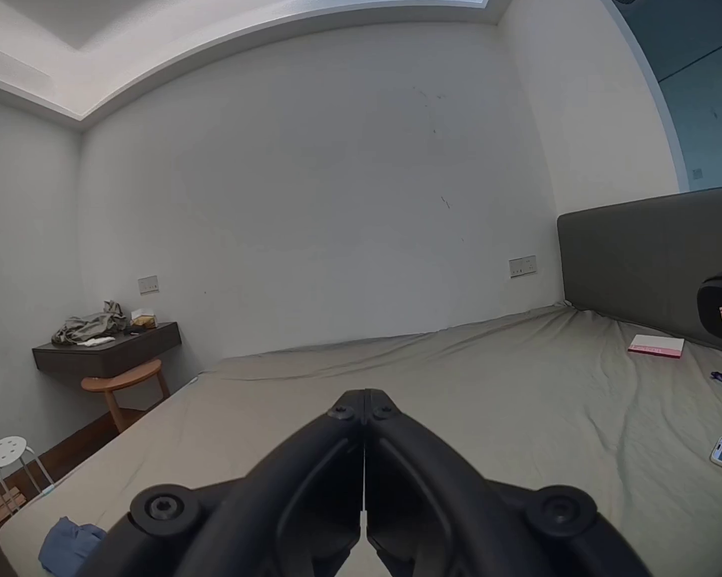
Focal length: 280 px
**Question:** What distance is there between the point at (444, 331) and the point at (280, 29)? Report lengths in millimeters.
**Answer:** It's about 1966 mm.

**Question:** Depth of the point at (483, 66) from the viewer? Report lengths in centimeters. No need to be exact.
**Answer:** It's 125 cm away.

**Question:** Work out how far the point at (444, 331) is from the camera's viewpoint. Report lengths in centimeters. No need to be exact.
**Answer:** I'd estimate 139 cm.

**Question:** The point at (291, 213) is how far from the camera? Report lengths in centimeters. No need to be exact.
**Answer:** The camera is 140 cm from the point at (291, 213).

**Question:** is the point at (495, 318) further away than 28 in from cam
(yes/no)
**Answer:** Yes

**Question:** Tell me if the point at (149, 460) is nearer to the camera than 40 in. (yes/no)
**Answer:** Yes

